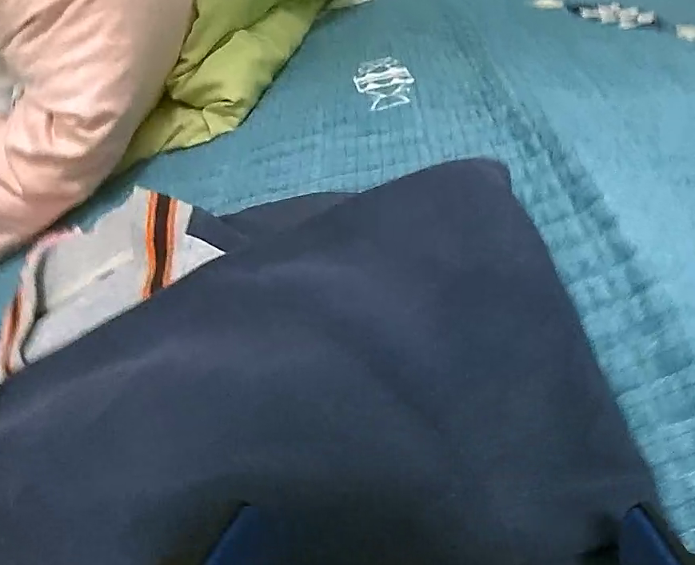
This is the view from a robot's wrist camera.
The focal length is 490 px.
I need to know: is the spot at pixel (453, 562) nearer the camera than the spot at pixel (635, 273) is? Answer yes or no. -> Yes
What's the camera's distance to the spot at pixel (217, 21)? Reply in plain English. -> 35.8 cm.
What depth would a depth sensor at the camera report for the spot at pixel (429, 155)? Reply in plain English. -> About 27.7 cm from the camera.
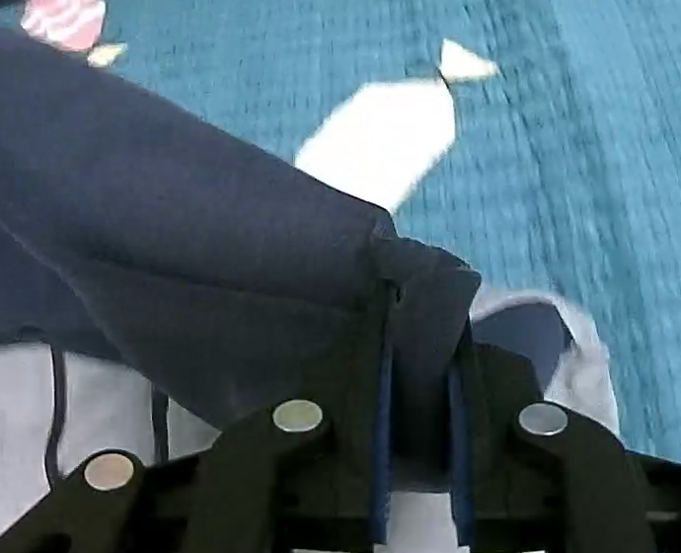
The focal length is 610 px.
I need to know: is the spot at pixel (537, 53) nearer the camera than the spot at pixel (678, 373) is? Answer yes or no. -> No
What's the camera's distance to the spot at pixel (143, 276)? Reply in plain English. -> 14.0 cm.
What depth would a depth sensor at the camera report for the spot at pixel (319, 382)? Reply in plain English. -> About 9.5 cm from the camera.
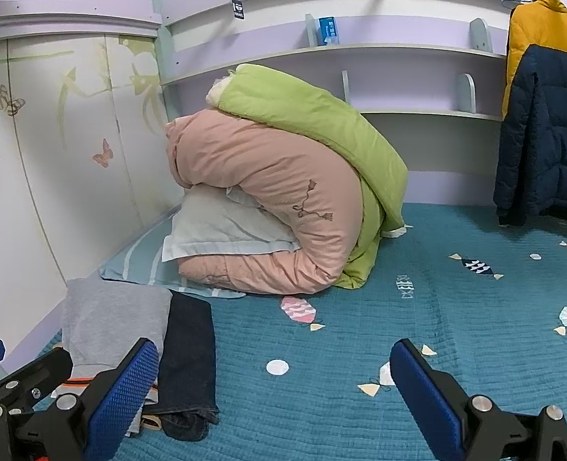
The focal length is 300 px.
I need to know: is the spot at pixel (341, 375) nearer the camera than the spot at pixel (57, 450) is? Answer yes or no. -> No
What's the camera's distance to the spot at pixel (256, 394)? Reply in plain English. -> 46.7 cm.
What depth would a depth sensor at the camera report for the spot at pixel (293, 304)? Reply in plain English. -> About 69.1 cm from the camera.
